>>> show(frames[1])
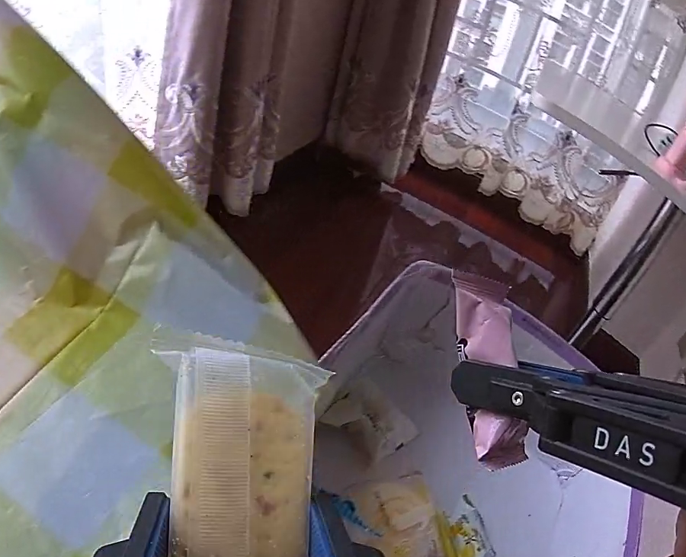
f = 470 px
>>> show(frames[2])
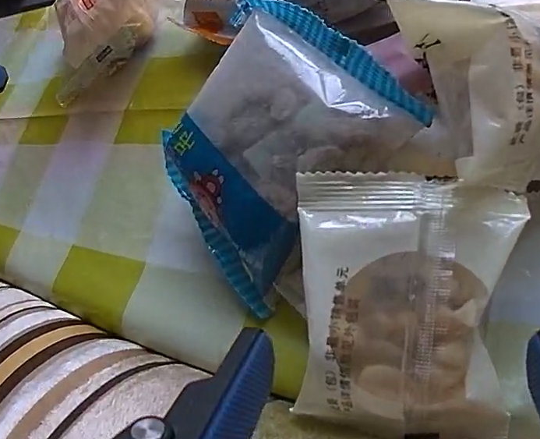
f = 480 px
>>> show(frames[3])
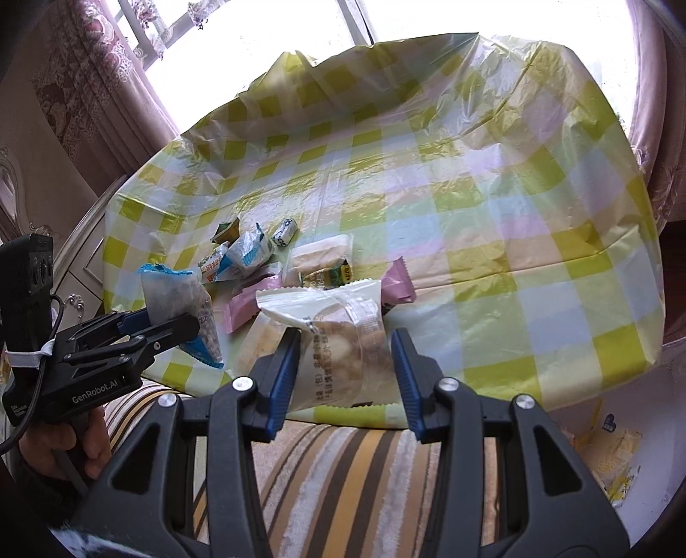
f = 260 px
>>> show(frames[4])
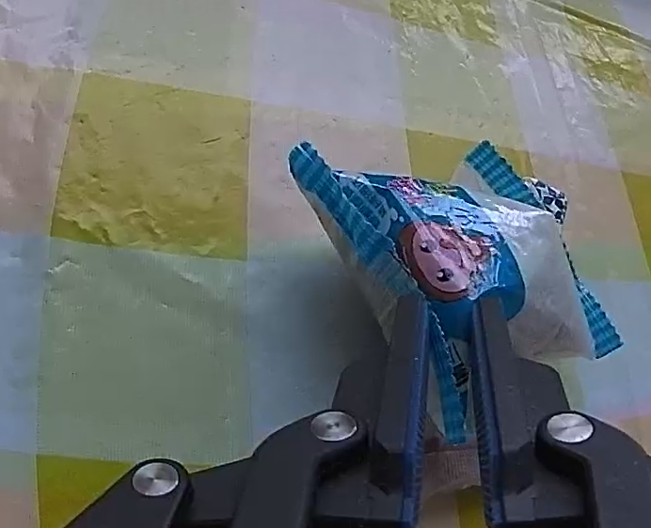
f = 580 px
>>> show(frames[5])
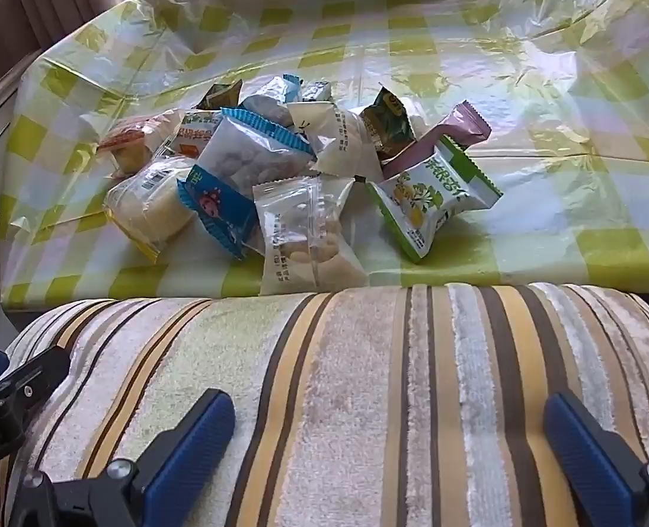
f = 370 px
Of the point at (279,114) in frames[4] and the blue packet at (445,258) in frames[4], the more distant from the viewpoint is the point at (279,114) in frames[4].
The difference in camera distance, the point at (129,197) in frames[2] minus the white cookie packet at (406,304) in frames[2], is 11.0 cm.
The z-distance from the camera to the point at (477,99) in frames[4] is 22.2 cm.
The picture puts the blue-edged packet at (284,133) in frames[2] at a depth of 13.9 cm.
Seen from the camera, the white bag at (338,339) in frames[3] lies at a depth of 10.4 cm.
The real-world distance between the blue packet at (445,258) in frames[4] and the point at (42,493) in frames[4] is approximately 11.3 cm.
